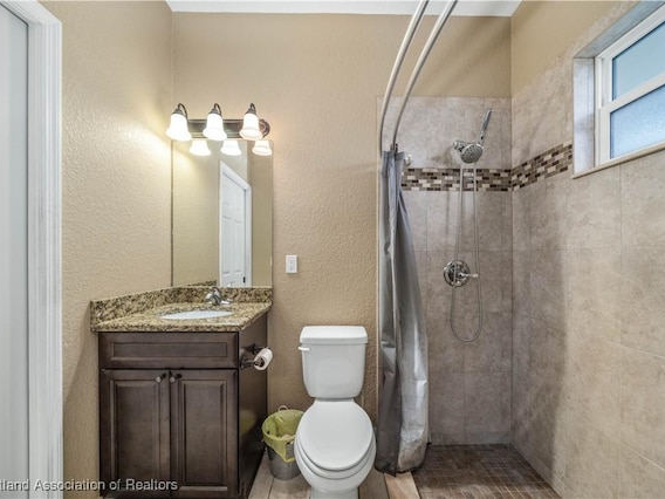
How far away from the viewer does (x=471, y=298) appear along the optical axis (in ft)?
6.92

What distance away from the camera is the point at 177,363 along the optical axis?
4.95ft

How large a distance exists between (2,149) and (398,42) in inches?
81.9

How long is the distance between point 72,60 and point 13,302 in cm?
97

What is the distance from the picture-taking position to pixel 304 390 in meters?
2.14

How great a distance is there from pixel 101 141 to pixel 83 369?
3.31ft

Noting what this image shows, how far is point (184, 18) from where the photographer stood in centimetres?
217

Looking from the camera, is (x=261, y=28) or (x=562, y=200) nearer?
(x=562, y=200)

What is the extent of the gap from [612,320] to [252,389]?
1.66 m

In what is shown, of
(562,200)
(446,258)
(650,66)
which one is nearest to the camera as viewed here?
(650,66)

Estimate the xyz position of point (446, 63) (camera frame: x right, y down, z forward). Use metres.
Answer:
(0.74, -1.19, 2.15)

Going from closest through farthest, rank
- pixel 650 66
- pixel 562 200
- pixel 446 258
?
1. pixel 650 66
2. pixel 562 200
3. pixel 446 258

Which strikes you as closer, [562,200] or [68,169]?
[68,169]

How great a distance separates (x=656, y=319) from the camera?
1.14 m

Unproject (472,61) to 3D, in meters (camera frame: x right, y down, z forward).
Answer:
(0.90, -1.21, 2.14)

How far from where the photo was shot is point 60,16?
1.32m

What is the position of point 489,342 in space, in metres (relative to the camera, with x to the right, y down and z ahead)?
(1.00, 0.59, 2.11)

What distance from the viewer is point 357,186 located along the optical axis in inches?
84.5

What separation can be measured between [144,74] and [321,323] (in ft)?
5.79

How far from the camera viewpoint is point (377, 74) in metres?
2.15

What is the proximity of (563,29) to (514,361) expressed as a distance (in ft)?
6.09

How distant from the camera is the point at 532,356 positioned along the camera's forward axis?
6.23 feet

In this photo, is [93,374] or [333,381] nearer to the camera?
[93,374]
